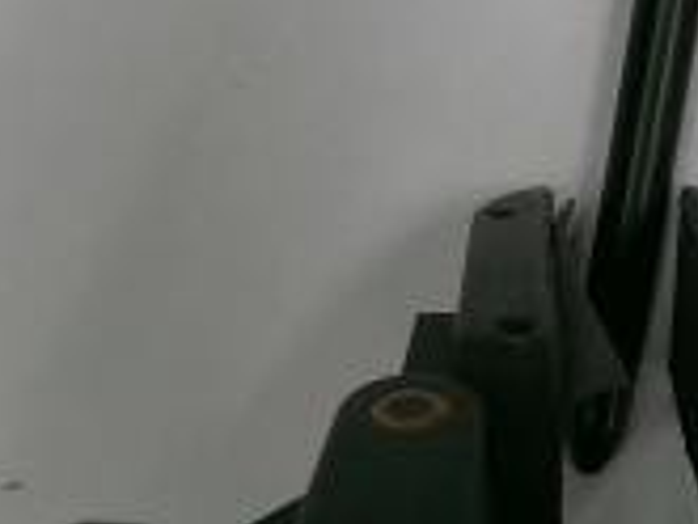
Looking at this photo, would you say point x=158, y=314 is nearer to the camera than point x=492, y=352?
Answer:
No.
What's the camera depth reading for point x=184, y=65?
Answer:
11.0 centimetres.
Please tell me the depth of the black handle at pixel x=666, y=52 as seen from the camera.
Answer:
9.7 centimetres.
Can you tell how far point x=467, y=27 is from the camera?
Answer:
10.4 centimetres.
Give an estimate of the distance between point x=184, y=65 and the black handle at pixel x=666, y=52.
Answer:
5.5 centimetres.
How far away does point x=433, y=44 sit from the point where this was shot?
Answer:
10.5 centimetres.
